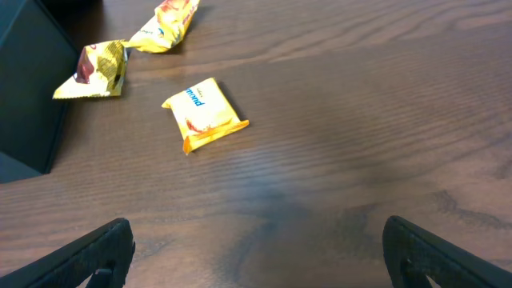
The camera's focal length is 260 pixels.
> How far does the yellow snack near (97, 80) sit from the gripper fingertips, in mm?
249 mm
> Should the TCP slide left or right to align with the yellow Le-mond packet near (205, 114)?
Left
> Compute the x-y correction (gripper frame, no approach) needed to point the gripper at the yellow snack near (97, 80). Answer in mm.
Left 159 mm, then up 21 mm
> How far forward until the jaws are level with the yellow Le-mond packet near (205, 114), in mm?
147 mm
